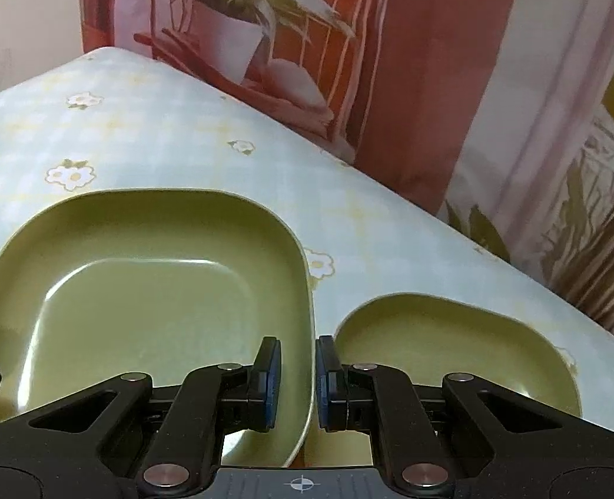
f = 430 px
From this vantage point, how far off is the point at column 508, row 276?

32.9cm

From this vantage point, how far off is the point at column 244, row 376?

10.9cm

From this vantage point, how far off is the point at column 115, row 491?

5.0cm

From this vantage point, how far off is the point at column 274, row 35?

46.4cm

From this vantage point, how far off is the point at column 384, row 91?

41.6cm

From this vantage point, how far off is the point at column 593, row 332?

29.5cm

